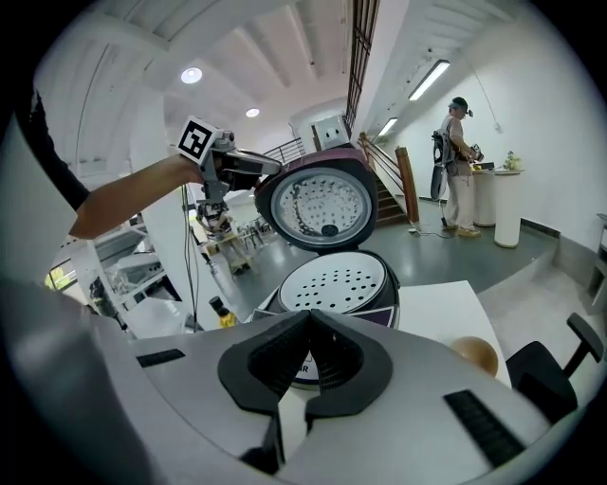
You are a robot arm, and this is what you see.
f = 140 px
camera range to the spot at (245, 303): 1.7 m
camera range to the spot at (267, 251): 3.4 m
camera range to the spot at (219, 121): 5.0 m
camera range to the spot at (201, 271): 1.0 m
